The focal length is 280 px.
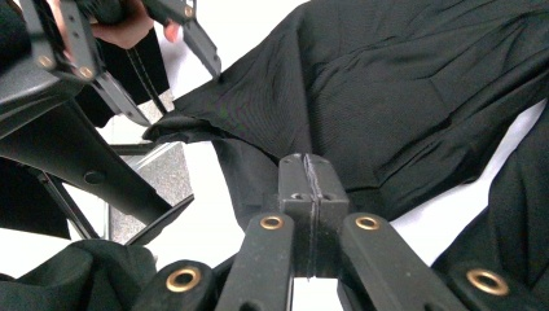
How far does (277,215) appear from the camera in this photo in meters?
0.076

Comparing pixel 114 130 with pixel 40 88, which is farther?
pixel 114 130

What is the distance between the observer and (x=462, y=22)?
162mm

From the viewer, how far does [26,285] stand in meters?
0.216

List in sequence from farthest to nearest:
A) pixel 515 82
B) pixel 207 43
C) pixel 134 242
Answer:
pixel 134 242, pixel 207 43, pixel 515 82

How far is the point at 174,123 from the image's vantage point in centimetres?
21.6

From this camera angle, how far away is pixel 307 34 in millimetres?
206

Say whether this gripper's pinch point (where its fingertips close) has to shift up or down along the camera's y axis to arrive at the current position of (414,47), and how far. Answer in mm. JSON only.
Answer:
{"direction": "up", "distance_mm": 70}

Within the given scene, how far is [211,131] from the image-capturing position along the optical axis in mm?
208

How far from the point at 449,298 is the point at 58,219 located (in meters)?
1.255

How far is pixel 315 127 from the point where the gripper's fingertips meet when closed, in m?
0.070

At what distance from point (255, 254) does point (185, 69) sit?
23.3 centimetres

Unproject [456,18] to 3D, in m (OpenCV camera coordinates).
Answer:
(0.108, -0.081, 0.165)

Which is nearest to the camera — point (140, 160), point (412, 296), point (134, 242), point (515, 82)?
point (412, 296)

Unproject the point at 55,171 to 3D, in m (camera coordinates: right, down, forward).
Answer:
(-0.270, 0.020, 0.344)

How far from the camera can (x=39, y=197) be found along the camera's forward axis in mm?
979

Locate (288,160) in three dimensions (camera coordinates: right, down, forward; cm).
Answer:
(0.6, 0.2, 12.3)

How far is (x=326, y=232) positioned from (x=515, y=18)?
16.1cm

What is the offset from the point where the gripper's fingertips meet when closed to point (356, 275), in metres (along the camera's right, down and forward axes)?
(0.010, 0.021, -0.048)

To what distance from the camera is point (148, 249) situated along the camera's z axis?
12.84 inches

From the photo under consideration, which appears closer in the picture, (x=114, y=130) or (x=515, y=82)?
(x=515, y=82)

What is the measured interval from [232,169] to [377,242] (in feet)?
0.448

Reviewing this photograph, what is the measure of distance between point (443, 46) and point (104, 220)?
136.6 cm

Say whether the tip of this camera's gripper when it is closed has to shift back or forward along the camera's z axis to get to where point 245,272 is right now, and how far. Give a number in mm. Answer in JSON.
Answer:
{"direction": "back", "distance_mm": 56}

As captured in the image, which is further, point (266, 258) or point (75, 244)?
point (75, 244)

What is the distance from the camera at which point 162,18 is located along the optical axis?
20.2 centimetres

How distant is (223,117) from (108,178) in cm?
26.7
